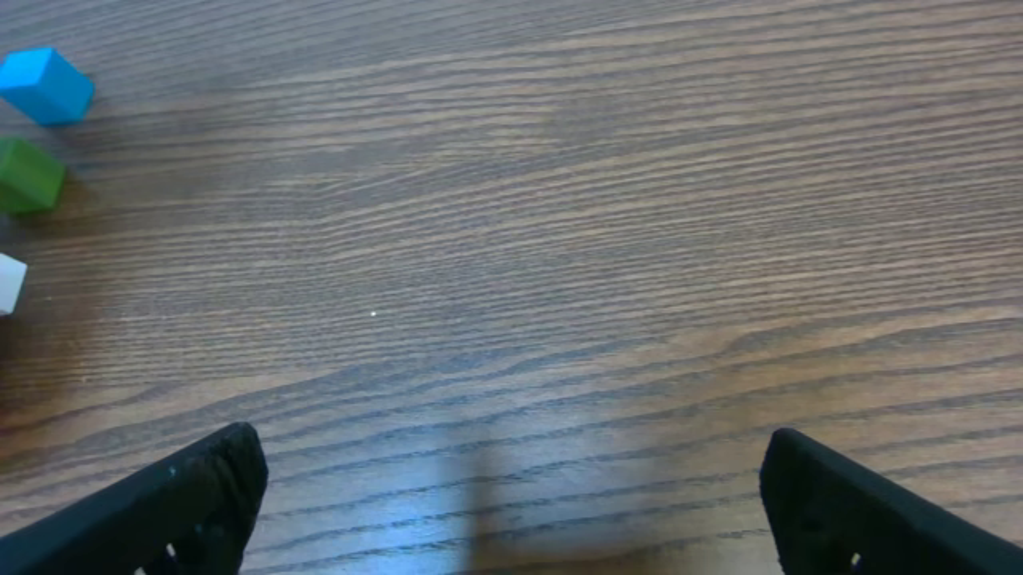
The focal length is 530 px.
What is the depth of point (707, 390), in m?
0.18
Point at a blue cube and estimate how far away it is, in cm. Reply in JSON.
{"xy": [45, 83], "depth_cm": 27.4}
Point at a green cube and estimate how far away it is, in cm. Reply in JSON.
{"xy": [26, 173], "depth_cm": 25.1}
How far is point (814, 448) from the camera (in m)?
0.09
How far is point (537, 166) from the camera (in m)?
0.23
